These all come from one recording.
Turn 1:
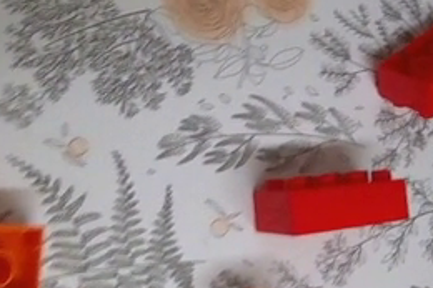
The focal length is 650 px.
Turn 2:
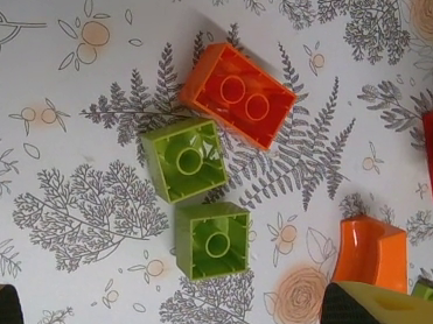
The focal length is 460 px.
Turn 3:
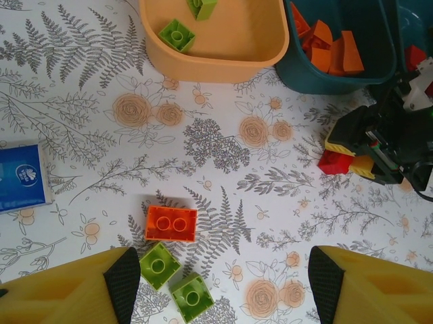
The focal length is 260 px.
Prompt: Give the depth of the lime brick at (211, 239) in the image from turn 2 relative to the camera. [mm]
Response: 229mm.

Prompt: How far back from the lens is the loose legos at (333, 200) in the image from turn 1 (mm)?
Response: Approximately 278mm.

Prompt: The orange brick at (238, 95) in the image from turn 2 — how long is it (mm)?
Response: It comes to about 51mm.

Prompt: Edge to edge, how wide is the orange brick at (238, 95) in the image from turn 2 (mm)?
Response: Just about 32mm.

